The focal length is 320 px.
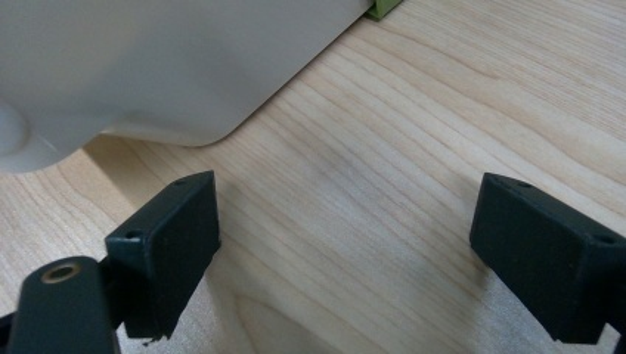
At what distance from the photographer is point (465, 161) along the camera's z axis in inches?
4.44

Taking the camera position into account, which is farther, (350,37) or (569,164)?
(350,37)

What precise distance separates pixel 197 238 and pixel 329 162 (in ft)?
0.175

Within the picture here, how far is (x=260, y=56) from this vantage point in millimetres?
103

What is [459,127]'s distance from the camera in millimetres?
120

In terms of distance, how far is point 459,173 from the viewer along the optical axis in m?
0.111

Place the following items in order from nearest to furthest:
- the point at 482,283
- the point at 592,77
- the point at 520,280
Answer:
the point at 520,280
the point at 482,283
the point at 592,77

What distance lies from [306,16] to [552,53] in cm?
11.0

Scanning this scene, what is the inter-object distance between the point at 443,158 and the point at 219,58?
0.081 metres

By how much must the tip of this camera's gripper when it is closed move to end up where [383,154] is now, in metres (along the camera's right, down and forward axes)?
(0.016, -0.015, 0.002)

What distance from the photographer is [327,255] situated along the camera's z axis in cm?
9.8

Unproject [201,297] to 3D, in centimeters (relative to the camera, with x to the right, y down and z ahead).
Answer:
(-3.2, 3.5, 9.2)

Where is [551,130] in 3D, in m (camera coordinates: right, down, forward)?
(0.089, -0.017, 0.119)

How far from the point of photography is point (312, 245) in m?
0.099

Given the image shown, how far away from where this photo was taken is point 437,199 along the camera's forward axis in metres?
0.106

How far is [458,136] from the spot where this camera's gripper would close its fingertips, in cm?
5.0

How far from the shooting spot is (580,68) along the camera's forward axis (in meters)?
0.133

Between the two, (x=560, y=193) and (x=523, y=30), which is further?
(x=523, y=30)

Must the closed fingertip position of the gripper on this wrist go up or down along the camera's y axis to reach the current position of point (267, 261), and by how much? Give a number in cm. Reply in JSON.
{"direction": "down", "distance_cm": 1.9}

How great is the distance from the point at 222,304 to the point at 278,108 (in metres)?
0.072

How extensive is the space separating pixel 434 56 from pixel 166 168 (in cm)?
11.7

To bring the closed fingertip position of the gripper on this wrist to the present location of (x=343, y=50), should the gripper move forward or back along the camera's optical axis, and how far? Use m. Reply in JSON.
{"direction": "forward", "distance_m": 0.026}

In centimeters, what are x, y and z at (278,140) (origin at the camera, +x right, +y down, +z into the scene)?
(-1.2, -1.3, 11.7)

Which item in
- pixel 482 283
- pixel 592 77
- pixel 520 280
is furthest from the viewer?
pixel 592 77

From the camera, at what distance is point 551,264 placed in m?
0.064

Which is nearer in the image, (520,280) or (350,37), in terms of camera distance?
(520,280)

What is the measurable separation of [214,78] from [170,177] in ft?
0.130
